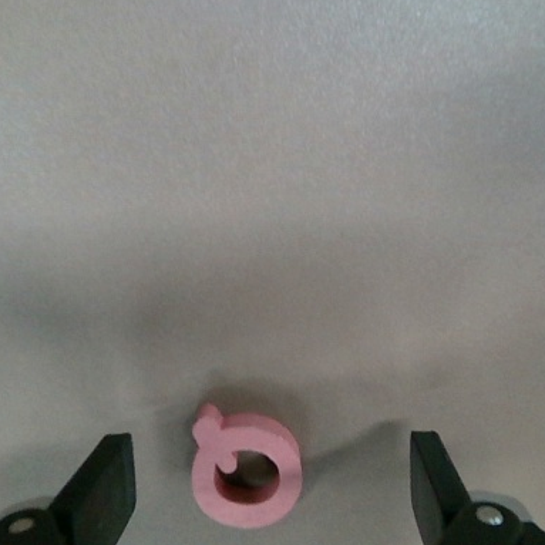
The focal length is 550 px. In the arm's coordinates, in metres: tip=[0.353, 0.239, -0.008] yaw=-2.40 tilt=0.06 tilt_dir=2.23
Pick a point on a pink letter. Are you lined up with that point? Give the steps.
Pink letter: pixel (248, 470)
Going straight down, the gripper lands at: (271, 448)
Gap right in the image ≈ -0.007 m
Gap up in the image ≈ -0.006 m
Image right, in the arm's axes = (cos(yaw), sin(yaw)) = (cos(-2.40), sin(-2.40)) = (-0.737, -0.675)
Image up, in the arm's axes = (-sin(yaw), cos(yaw)) = (0.675, -0.737)
Move = gap right × image right + gap up × image up = -0.007 × (-0.737, -0.675) + (-0.006) × (0.675, -0.737) = (0.001, 0.009) m
Goal = tip + move = (0.353, 0.239) + (0.001, 0.009) = (0.354, 0.248) m
Distance to move = √(0.001² + 0.009²) = 0.009 m
Lined up (within 0.02 m)? 0.009 < 0.02, so yes
